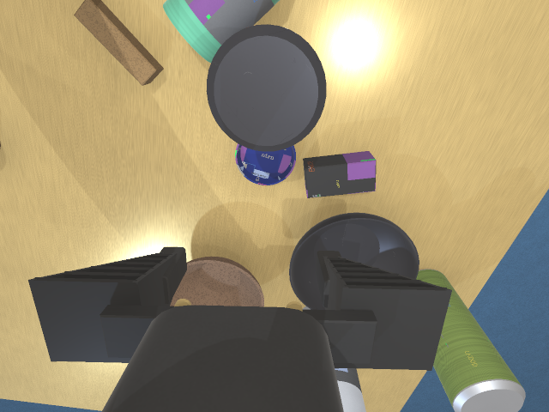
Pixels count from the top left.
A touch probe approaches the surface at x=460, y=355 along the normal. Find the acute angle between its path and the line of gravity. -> About 90 degrees.
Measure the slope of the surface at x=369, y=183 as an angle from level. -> About 0 degrees.
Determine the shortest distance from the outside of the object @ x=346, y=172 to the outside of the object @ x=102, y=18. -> About 139 mm.
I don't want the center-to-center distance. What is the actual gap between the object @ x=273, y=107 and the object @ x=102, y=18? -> About 62 mm.
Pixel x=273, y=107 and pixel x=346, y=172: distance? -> About 143 mm.
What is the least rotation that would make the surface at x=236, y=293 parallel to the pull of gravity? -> About 45 degrees.
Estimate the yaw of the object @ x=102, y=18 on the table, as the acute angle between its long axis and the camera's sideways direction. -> About 50 degrees.
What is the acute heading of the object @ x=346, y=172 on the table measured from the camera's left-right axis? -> About 7 degrees.
